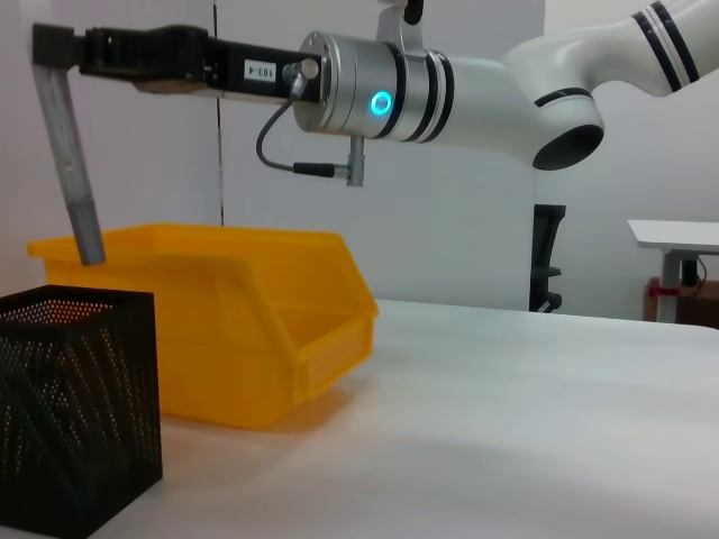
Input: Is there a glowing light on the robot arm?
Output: Yes, there is.
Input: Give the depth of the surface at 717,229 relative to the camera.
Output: 2.218 m.
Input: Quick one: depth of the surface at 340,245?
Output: 0.539 m.
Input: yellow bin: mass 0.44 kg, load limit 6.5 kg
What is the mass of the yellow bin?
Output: The yellow bin has a mass of 0.44 kg.
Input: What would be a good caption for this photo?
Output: A robot arm holds a grey cylinder over a black mesh container.
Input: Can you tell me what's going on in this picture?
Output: A white and silver robot arm holds a grey cylindrical object above a black mesh container, with a yellow-orange bin beside it on a white table.
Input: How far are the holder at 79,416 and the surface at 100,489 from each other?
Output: 0.043 m.
